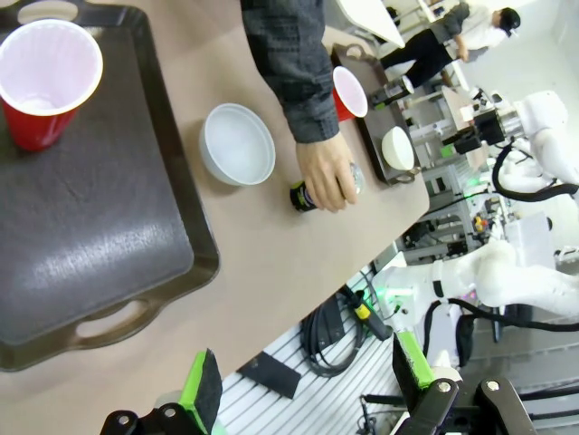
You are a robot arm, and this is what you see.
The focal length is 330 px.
In terms of distance from the camera, does point column 524, row 118 exceed point column 98, row 227? (yes/no)

Yes

Which is the closer of the two, point column 443, row 350 or point column 548, row 380?

Point column 443, row 350

Would point column 477, row 230 be more than 160cm from the camera in this shot? (yes/no)

Yes

